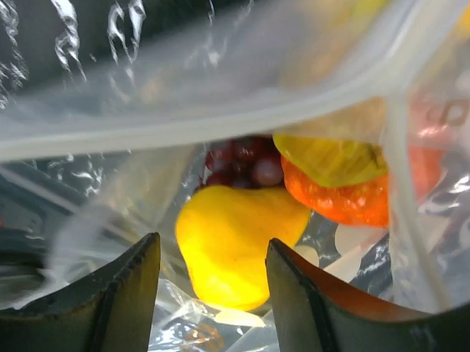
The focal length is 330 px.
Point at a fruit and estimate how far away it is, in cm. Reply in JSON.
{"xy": [225, 227], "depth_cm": 17.9}
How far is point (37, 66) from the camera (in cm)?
28.8
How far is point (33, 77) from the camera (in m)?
0.295
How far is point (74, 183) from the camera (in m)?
0.356
